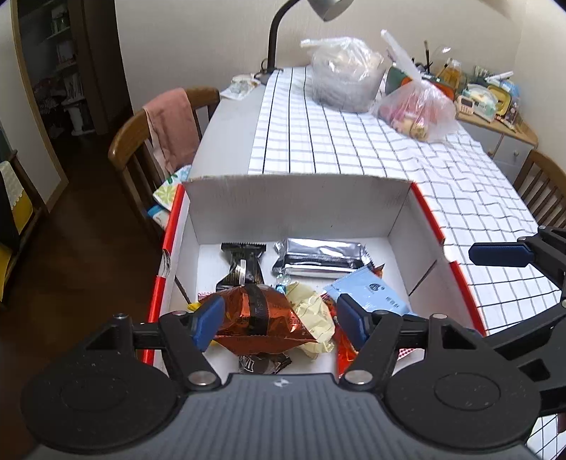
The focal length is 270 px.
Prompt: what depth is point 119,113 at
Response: 217.6 cm

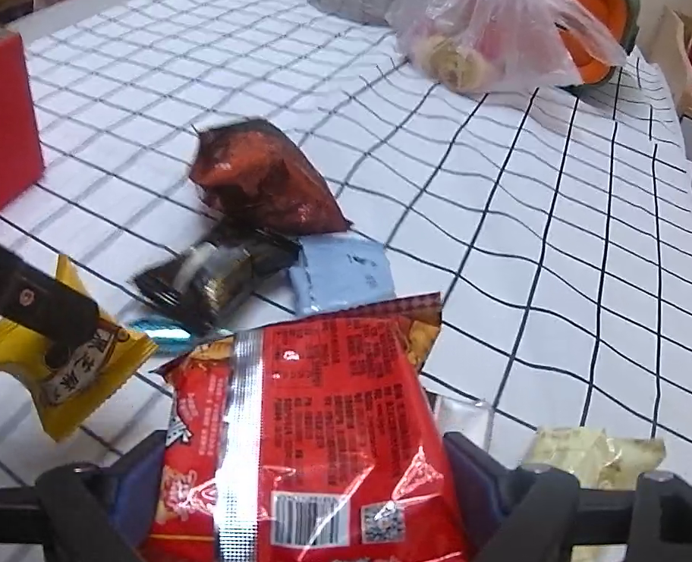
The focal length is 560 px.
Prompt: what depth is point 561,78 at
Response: 47.6 cm

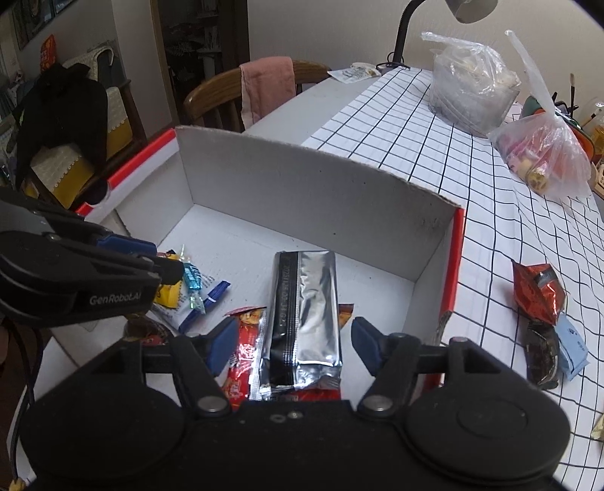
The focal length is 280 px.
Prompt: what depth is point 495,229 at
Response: 31.5 cm

